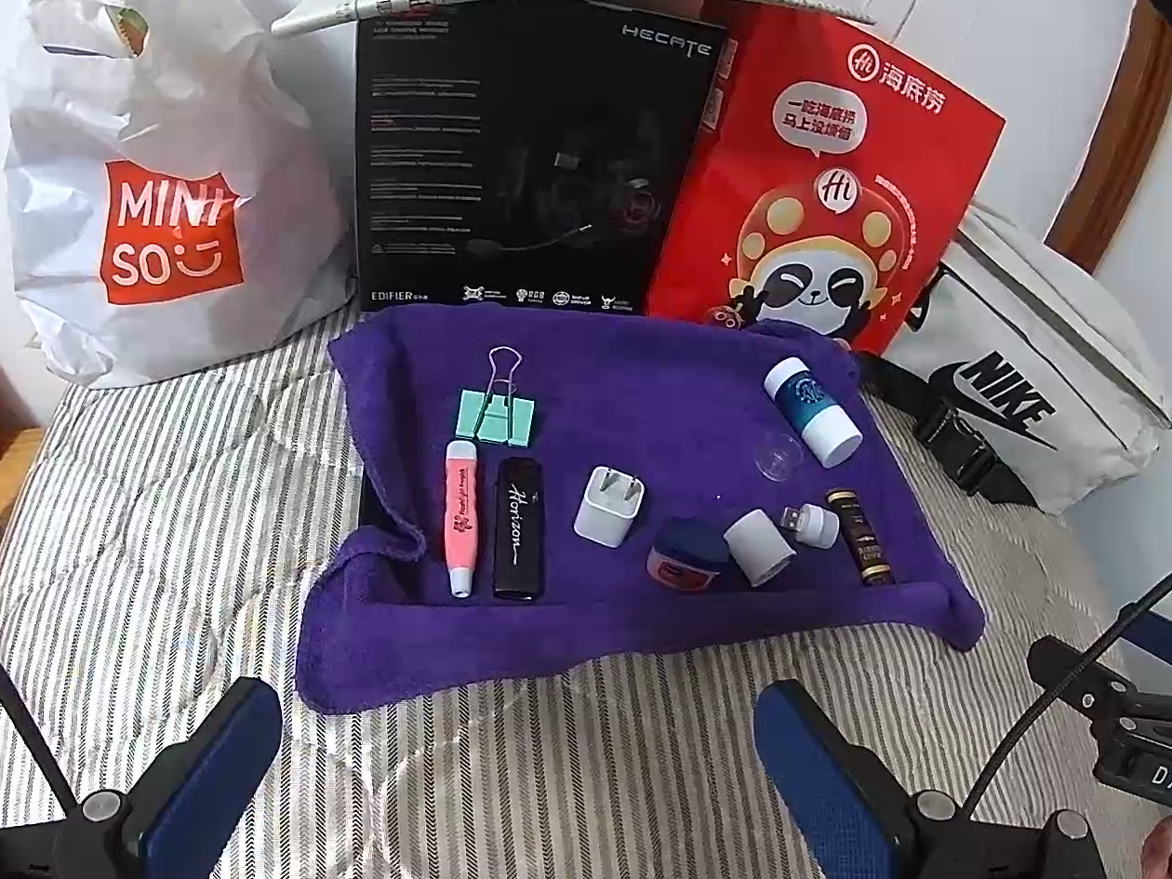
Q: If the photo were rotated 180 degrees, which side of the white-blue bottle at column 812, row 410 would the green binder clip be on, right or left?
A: Right.
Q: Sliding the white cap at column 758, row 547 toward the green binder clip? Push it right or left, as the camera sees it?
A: Left.
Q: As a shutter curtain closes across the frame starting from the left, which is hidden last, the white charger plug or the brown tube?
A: The brown tube.
